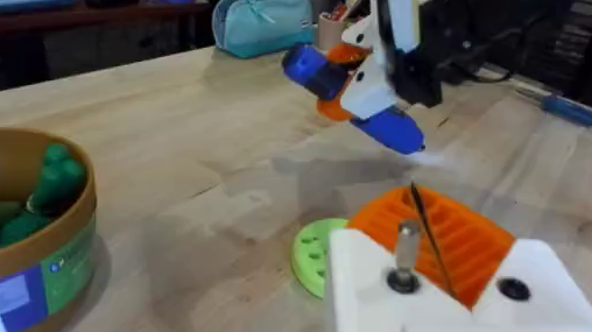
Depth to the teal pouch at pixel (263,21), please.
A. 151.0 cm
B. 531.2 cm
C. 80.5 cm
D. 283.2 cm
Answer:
C.
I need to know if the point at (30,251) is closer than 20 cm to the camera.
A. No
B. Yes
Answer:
A.
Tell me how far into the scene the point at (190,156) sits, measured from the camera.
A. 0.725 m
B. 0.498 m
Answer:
B.
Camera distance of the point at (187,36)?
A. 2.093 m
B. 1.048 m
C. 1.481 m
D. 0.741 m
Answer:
A.
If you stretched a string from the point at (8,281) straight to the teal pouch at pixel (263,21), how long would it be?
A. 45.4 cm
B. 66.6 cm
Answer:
B.
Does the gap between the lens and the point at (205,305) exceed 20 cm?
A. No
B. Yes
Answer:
B.
